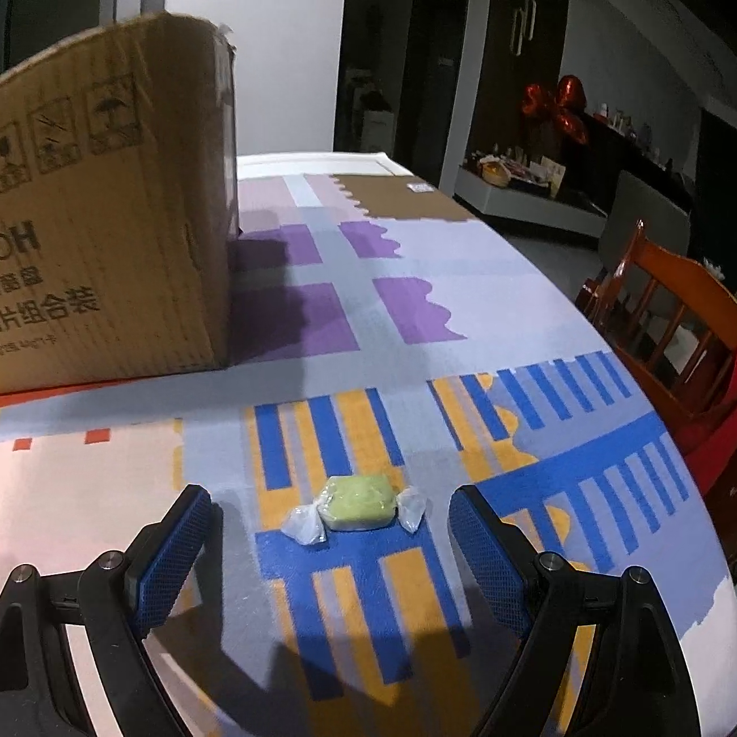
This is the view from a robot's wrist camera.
Question: Hit the brown cardboard box located at (49,241) sideways toward the farthest side edge of the frame. Which way is that, left or right?
Answer: right

Question: If the brown cardboard box located at (49,241) swapped spots with whatever lies at the centre of the frame, would the brown cardboard box located at (49,241) head right or left?
Answer: right

